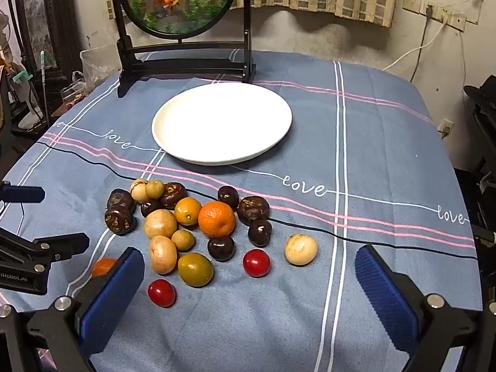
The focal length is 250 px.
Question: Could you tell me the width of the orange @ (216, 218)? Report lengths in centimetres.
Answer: Probably around 4.6 centimetres.

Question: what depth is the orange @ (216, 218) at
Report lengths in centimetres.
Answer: 29.6 centimetres or so.

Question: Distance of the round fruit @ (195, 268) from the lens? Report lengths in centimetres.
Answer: Its depth is about 25.9 centimetres.

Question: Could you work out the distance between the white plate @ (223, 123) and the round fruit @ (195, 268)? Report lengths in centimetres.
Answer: Estimated: 29.7 centimetres.

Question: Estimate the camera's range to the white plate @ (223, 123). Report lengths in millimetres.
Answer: It's roughly 477 millimetres from the lens.

